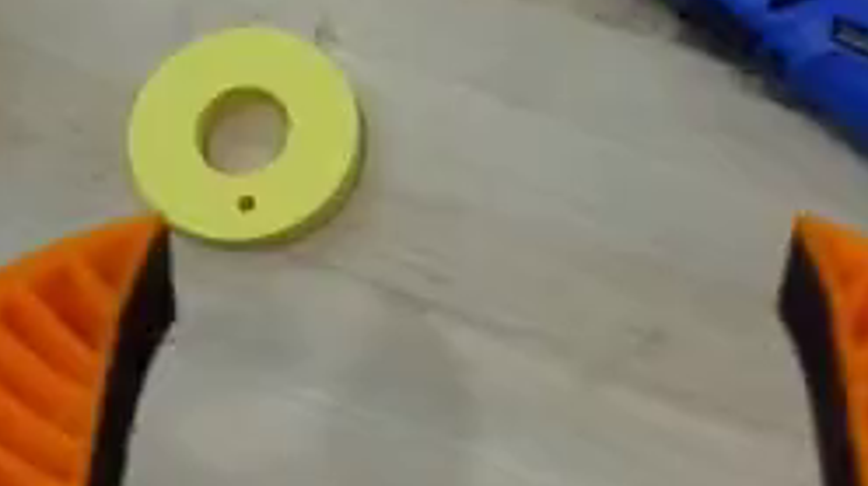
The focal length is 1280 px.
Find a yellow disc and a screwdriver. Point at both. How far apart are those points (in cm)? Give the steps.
Yellow disc: pixel (260, 208), depth ≈ 48.3 cm
Screwdriver: pixel (796, 19), depth ≈ 47.3 cm
Offset across the image ≈ 21.1 cm
Depth offset = 48.3 - 47.3 = 1.0 cm
Distance = √(offset across the image² + depth offset²) = √(21.1² + 1.0²) = 21.1 cm
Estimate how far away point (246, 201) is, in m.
0.488
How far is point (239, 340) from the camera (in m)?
0.480
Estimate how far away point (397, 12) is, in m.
0.526
